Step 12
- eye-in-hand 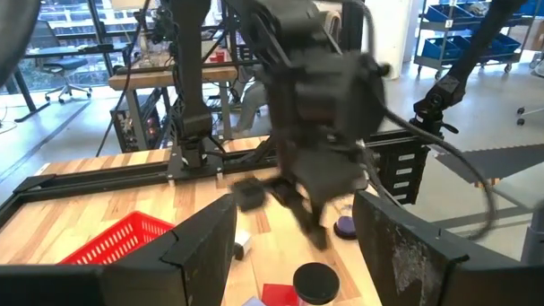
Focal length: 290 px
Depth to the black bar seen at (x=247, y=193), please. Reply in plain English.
It's roughly 32.5 cm from the lens.
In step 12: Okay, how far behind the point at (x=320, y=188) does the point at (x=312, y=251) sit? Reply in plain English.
16.7 cm, approximately.
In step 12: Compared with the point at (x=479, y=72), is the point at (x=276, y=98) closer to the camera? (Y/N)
Y
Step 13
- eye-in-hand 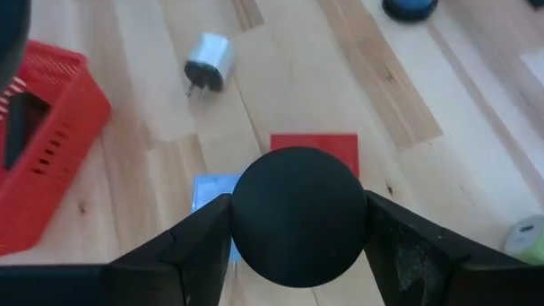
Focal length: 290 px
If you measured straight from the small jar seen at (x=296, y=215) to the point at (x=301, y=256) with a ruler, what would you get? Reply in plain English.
roughly 1.3 cm
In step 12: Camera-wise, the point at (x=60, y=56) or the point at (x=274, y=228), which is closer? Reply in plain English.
The point at (x=274, y=228) is nearer.
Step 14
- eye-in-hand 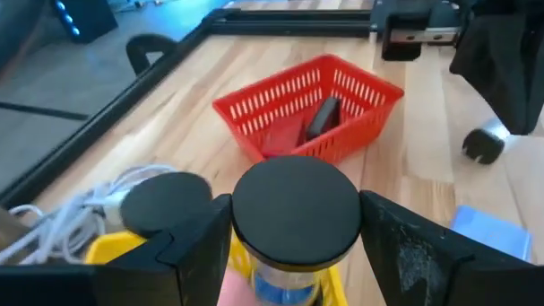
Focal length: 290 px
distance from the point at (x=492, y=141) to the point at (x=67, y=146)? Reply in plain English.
That's roughly 44.3 cm.
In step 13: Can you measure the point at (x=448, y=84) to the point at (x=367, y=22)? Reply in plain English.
~8.6 cm
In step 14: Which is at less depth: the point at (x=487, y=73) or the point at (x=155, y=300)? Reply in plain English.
The point at (x=155, y=300).
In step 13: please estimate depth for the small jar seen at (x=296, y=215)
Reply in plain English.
Roughly 9.3 cm.
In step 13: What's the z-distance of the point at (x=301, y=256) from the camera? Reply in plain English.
Roughly 9.0 cm from the viewpoint.
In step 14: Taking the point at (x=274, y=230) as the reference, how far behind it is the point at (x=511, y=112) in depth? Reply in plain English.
Around 9.9 cm, I think.
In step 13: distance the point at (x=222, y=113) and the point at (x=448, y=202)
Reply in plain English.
About 17.9 cm apart.
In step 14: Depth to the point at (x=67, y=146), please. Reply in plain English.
33.9 cm, roughly.
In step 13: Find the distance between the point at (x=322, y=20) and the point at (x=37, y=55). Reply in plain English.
approx 22.9 cm
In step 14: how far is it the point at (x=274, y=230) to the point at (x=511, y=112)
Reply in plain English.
19.3 cm or so.
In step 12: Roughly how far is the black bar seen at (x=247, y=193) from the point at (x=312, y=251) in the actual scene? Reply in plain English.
It comes to 19.0 cm.
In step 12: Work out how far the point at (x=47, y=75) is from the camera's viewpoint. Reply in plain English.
424.1 cm from the camera.
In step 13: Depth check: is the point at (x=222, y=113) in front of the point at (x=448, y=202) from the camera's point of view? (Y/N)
N
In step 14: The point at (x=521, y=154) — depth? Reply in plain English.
Around 26.9 cm.
